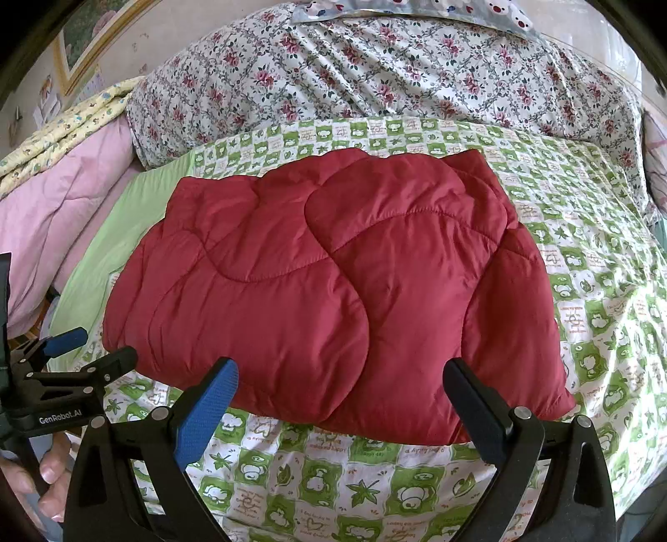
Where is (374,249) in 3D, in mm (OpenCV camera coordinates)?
(27, -26, 186)

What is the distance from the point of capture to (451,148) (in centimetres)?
43.1

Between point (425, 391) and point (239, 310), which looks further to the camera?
point (239, 310)

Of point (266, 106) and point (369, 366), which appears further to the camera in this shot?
point (266, 106)

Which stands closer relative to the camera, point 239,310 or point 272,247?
point 239,310

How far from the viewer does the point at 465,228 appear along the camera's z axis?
192 mm

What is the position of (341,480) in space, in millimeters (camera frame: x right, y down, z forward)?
(3, 157, 163)

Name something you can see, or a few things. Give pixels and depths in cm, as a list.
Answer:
- floral quilt (395, 71): 40.2 cm

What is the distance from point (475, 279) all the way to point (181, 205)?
1.203 ft

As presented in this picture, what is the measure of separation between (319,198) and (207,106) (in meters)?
0.575

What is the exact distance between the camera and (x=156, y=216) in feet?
1.712

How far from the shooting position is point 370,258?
18.2 centimetres

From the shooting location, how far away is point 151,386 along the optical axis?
25.3 cm

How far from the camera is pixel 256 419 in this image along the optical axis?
0.223m

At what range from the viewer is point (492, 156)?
0.395 meters

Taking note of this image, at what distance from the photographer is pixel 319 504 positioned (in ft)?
0.515

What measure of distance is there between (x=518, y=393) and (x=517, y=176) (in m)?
0.415

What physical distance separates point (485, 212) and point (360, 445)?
228 millimetres
